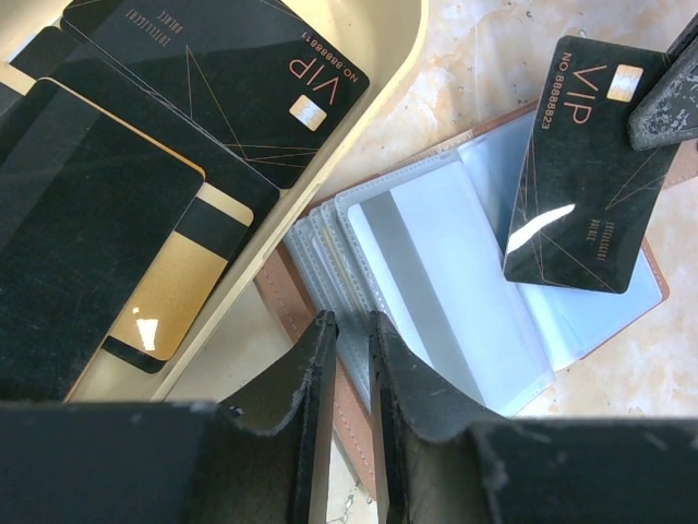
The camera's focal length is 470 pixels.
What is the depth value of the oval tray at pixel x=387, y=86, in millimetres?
It's 134 millimetres away.
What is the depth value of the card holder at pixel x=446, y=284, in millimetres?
It's 159 millimetres away.
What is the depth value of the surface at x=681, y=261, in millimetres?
It's 224 millimetres away.
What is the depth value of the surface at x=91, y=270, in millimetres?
It's 135 millimetres away.
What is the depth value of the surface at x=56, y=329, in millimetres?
It's 131 millimetres away.
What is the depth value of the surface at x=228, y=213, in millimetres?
It's 149 millimetres away.
